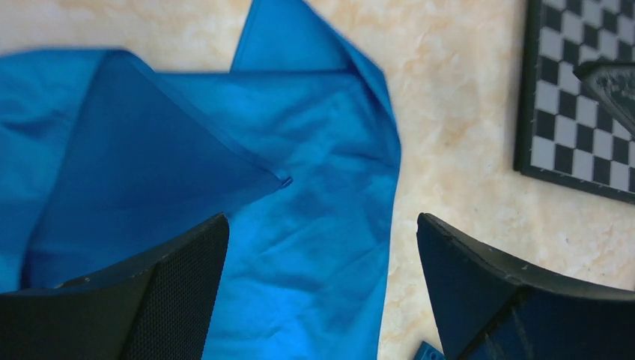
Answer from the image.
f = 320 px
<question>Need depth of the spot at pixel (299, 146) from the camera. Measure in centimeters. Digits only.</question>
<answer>30.7</answer>
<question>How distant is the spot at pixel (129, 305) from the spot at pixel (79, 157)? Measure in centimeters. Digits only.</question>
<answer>23.1</answer>
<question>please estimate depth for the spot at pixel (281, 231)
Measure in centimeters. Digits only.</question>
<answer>29.6</answer>
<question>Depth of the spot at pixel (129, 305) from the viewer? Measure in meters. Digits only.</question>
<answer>0.074</answer>
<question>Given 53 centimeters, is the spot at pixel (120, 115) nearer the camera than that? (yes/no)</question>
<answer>Yes.</answer>
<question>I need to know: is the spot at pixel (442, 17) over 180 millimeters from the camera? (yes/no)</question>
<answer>Yes.</answer>
